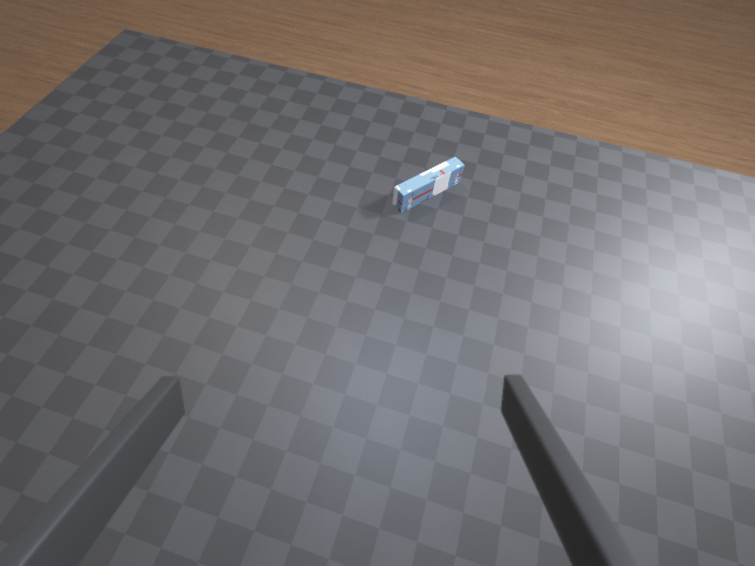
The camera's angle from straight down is 31°.
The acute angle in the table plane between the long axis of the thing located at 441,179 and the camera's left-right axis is 35°.
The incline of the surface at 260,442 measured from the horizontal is 0°.
